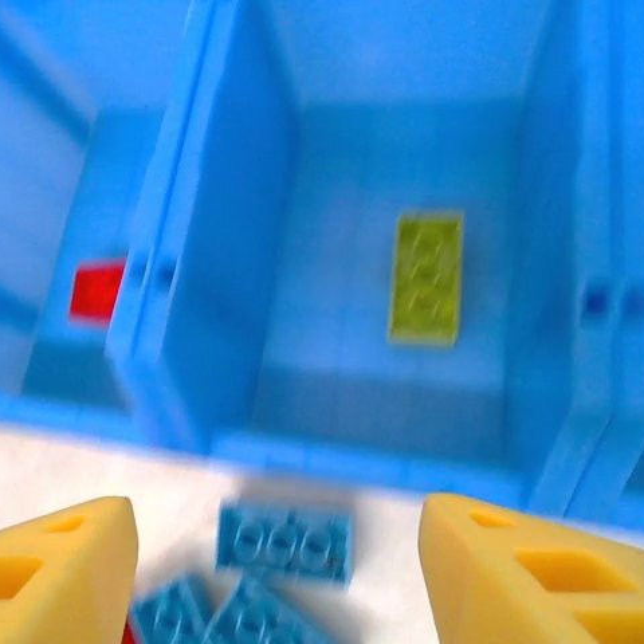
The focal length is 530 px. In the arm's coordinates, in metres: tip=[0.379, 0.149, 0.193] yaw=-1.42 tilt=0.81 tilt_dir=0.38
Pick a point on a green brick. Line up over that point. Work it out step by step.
Green brick: at (428, 278)
Where the gripper would land: (358, 507)
Offset right in the image: about 0.043 m
Offset up in the image: about 0.107 m
Image right, in the arm's axes = (cos(yaw), sin(yaw)) = (cos(-1.42), sin(-1.42)) = (0.150, -0.989)
Image up, in the arm's axes = (-sin(yaw), cos(yaw)) = (0.989, 0.150)
Move = offset right * image right + offset up * image up = 0.043 * (0.150, -0.989) + 0.107 * (0.989, 0.150) = (0.112, -0.026) m
Goal = tip + move = (0.379, 0.149) + (0.112, -0.026) = (0.491, 0.123) m
Distance to move = sqrt(0.112^2 + (-0.026)^2) = 0.115 m
Lined up before the move (within 0.02 m)? 0.115 >= 0.02, so no
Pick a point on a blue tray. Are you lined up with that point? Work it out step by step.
Blue tray: at (235, 267)
Where the gripper would land: (358, 507)
Offset right in the image: about -0.046 m
Offset up in the image: about 0.106 m
Image right, in the arm's axes = (cos(yaw), sin(yaw)) = (cos(-1.42), sin(-1.42)) = (0.150, -0.989)
Image up, in the arm's axes = (-sin(yaw), cos(yaw)) = (0.989, 0.150)
Move = offset right * image right + offset up * image up = -0.046 * (0.150, -0.989) + 0.106 * (0.989, 0.150) = (0.098, 0.061) m
Goal = tip + move = (0.379, 0.149) + (0.098, 0.061) = (0.477, 0.210) m
Distance to move = sqrt(0.098^2 + 0.061^2) = 0.115 m
Lined up (within 0.02 m)? 0.115 >= 0.02, so no
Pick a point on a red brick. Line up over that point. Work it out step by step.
Red brick: at (97, 289)
Where the gripper would land: (358, 507)
Offset right in the image: about -0.140 m
Offset up in the image: about 0.119 m
Image right, in the arm's axes = (cos(yaw), sin(yaw)) = (cos(-1.42), sin(-1.42)) = (0.150, -0.989)
Image up, in the arm's axes = (-sin(yaw), cos(yaw)) = (0.989, 0.150)
Move = offset right * image right + offset up * image up = -0.140 * (0.150, -0.989) + 0.119 * (0.989, 0.150) = (0.097, 0.156) m
Goal = tip + move = (0.379, 0.149) + (0.097, 0.156) = (0.476, 0.305) m
Distance to move = sqrt(0.097^2 + 0.156^2) = 0.184 m
Lined up before the move (within 0.02 m)? 0.184 >= 0.02, so no
